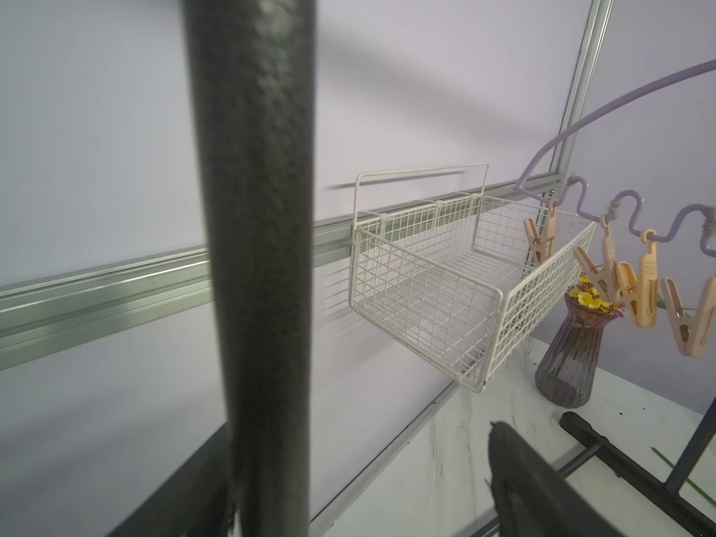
(1) What distance is pixel x=103, y=133 from the camera at? Use a full sentence.
Solution: Pixel x=103, y=133 has a depth from the camera of 0.174 m.
(2) What distance is pixel x=528, y=170 from the camera at? Use a full sentence.
Solution: Pixel x=528, y=170 has a depth from the camera of 0.582 m.
(3) What distance is pixel x=411, y=42 from the camera at? Use a full sentence.
Solution: Pixel x=411, y=42 has a depth from the camera of 0.306 m.
(4) What distance is pixel x=632, y=456 from the camera at? Use a full sentence.
Solution: Pixel x=632, y=456 has a depth from the camera of 0.532 m.
